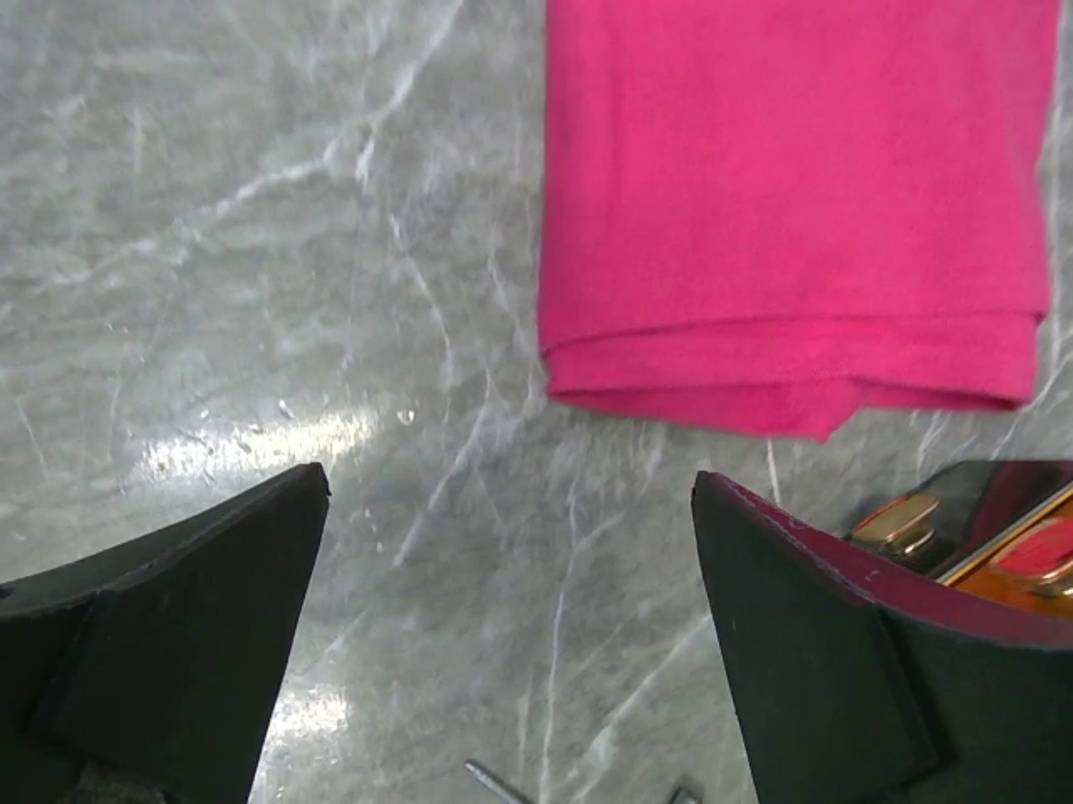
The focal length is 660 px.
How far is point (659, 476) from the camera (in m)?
0.323
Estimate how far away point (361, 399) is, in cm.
29.4
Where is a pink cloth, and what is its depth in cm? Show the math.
Location: (795, 238)
Opposite edges: (546, 208), (1044, 222)
Size in pixels = sqrt((1044 - 546)**2 + (222 - 208)**2) = 498 px
Actual size ~ 25.2 cm
Depth = focal length * actual size / size in pixels = 660 * 25.2 / 498 = 33.4 cm
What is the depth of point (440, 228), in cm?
30.8
